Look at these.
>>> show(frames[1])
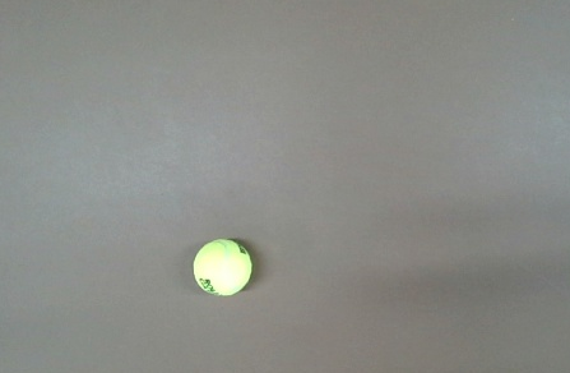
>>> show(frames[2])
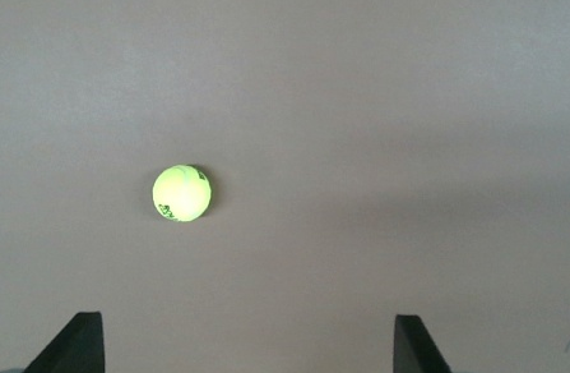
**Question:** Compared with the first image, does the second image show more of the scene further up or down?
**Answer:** Down

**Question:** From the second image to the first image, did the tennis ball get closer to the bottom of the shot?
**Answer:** Yes

